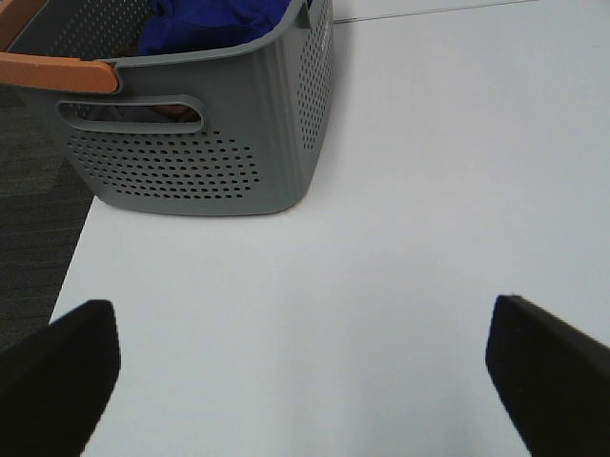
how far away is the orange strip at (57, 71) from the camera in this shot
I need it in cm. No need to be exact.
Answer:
34
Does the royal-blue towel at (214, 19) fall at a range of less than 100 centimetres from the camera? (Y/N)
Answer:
Y.
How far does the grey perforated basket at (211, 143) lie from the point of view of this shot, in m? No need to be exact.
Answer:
0.39
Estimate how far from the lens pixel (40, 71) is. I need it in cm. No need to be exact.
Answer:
34
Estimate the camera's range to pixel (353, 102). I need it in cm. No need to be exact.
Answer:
57
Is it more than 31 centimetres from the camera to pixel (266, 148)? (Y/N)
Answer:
Y.
